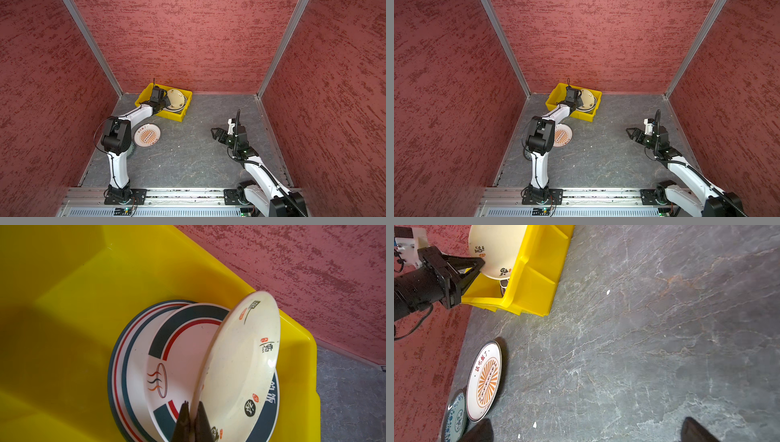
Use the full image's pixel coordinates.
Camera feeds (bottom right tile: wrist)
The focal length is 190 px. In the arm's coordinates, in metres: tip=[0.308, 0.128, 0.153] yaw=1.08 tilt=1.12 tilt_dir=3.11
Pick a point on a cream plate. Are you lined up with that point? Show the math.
Cream plate: at (496, 238)
Spot straight below the gripper: (679, 427)
Gap right in the image ≈ -0.275 m
Gap up in the image ≈ 0.355 m
Image right, in the arm's axes = (cos(yaw), sin(yaw)) = (cos(1.08), sin(1.08)) = (0.471, 0.882)
Image up, in the arm's axes = (-sin(yaw), cos(yaw)) = (-0.882, 0.471)
Move = gap right × image right + gap up × image up = -0.275 × (0.471, 0.882) + 0.355 × (-0.882, 0.471) = (-0.443, -0.075) m
Target = tip + move = (0.308, 0.128) + (-0.443, -0.075) = (-0.135, 0.053) m
Length of the move = √((-0.443)² + (-0.075)²) = 0.449 m
Lined up (within 0.02 m)? 0.449 ≥ 0.02, so no
